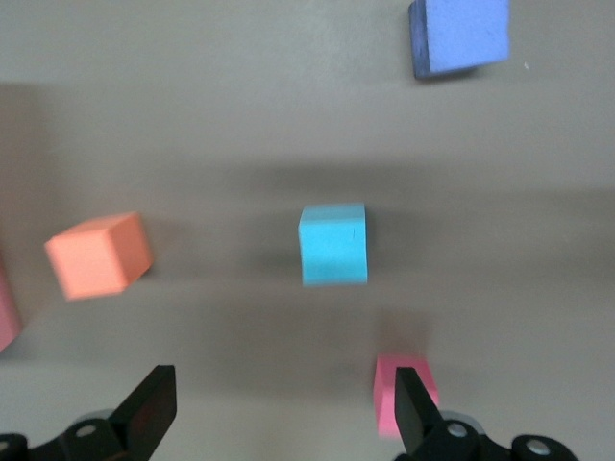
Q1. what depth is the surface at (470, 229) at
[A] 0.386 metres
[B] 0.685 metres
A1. [A]

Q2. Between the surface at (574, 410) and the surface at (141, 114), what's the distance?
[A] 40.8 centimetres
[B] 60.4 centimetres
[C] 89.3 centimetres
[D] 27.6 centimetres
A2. [B]

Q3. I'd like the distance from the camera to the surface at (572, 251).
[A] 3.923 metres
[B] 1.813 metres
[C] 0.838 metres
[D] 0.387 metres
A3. [D]

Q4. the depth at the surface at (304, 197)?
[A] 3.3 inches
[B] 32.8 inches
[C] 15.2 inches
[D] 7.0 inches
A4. [C]

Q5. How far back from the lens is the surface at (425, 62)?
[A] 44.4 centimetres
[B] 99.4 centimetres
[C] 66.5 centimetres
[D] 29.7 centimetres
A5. [D]

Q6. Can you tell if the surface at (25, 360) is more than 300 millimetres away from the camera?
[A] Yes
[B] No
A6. [A]

